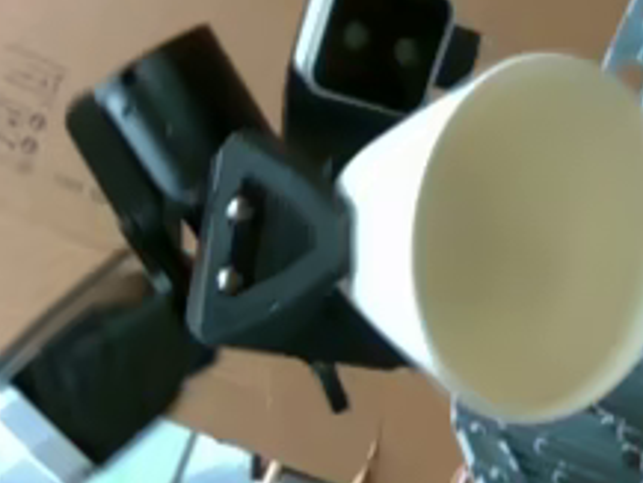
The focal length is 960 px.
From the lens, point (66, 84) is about 945 mm away.
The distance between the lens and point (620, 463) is 611 mm.
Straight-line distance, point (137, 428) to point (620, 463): 353 mm.
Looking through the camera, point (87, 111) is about 384 mm away.
